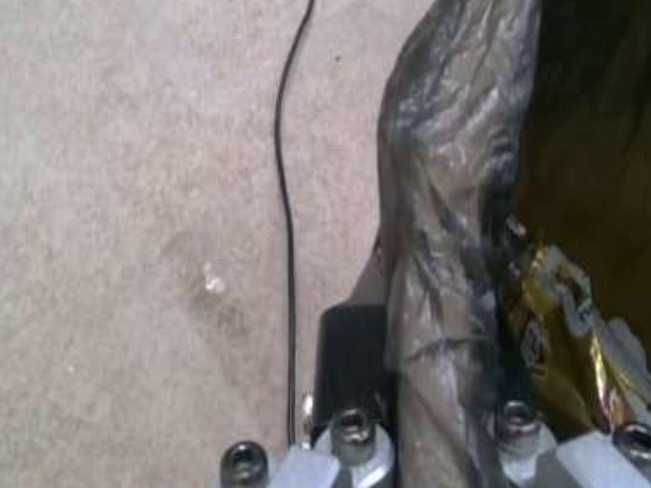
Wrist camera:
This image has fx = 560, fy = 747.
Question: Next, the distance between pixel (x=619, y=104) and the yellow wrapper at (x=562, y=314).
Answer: Around 0.095 m, point to point.

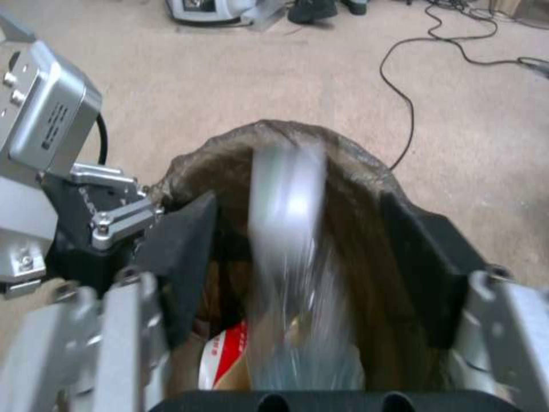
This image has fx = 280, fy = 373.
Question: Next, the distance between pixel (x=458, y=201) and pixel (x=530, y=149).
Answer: Around 0.307 m, point to point.

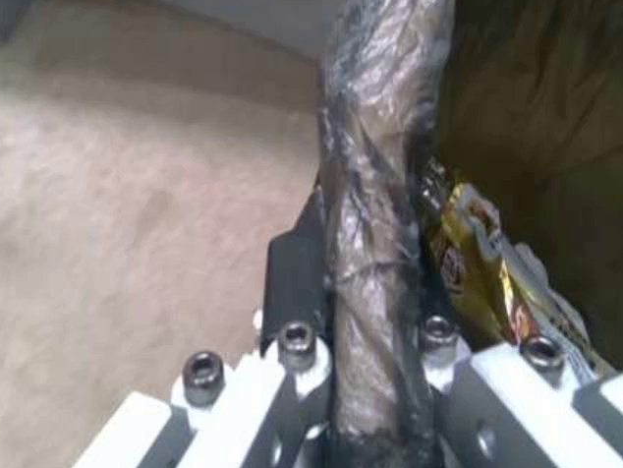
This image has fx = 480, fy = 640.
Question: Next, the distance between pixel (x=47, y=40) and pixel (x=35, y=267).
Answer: Around 0.287 m, point to point.

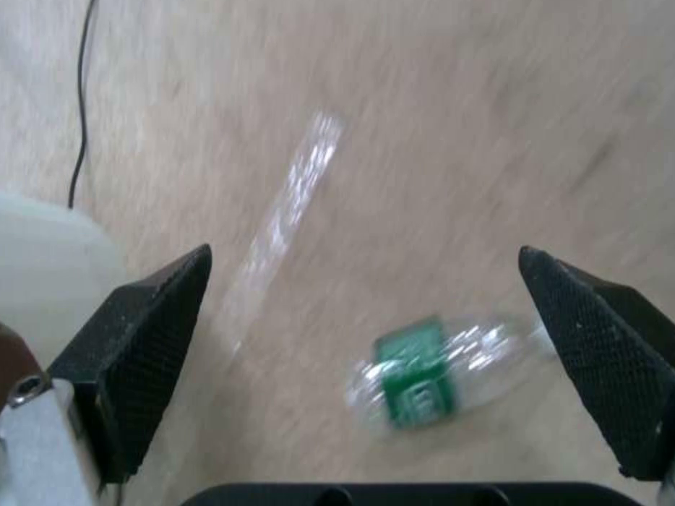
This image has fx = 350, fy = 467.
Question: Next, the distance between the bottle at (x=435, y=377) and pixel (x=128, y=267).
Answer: Around 0.430 m, point to point.

